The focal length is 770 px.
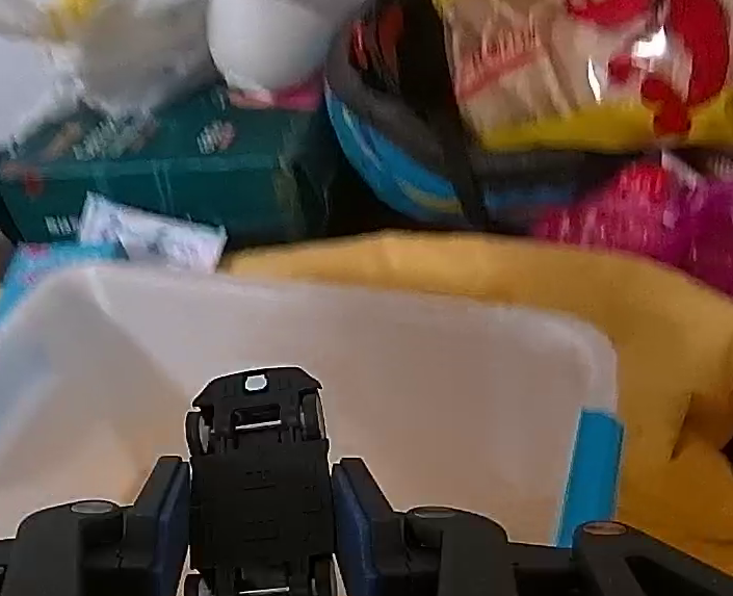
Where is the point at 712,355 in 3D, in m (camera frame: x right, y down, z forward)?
(0.162, 0.026, 0.337)

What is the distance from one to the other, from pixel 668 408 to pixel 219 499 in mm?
257

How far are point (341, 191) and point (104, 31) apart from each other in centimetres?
21.2

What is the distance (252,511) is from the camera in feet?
0.421

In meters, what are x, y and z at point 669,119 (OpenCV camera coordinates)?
(0.177, -0.102, 0.418)

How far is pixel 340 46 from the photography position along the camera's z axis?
0.539 m

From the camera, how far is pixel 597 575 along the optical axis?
0.081 meters

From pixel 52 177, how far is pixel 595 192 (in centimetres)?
39.8

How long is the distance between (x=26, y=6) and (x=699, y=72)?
0.427m

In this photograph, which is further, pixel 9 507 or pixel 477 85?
pixel 477 85

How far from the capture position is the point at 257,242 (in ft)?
1.805

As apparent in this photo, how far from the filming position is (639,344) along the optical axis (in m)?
0.362

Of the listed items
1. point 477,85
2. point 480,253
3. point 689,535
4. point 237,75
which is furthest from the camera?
point 237,75

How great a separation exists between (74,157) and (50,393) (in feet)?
0.901

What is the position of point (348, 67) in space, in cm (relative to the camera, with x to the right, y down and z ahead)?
(-1.0, -15.8, 51.7)

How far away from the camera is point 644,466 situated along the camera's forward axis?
0.322 m

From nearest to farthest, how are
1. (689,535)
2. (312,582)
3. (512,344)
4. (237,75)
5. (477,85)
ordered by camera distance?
(312,582) → (512,344) → (689,535) → (477,85) → (237,75)

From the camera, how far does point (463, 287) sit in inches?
17.50

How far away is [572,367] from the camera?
29.3 centimetres

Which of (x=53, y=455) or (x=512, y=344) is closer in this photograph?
(x=512, y=344)

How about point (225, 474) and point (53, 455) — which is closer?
point (225, 474)

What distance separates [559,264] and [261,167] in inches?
8.55

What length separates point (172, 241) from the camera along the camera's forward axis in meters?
0.534
